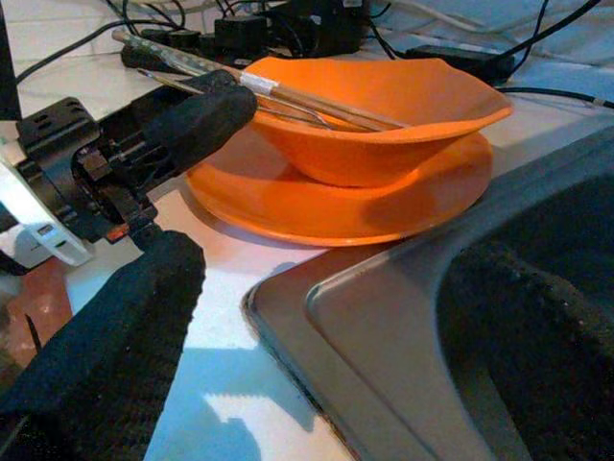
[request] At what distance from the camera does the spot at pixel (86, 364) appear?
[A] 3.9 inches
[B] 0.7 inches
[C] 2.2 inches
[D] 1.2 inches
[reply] C
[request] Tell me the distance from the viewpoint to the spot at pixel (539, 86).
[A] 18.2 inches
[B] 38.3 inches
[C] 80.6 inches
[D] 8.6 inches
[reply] A
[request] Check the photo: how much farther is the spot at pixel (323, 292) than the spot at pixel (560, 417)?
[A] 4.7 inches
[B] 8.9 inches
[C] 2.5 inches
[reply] A
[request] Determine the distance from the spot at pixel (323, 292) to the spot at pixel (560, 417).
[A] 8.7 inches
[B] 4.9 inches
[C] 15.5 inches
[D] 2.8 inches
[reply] B
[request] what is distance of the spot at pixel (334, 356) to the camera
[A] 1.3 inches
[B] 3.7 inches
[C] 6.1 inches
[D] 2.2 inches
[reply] C
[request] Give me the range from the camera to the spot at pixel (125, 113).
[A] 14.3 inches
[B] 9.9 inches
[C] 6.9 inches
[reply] C
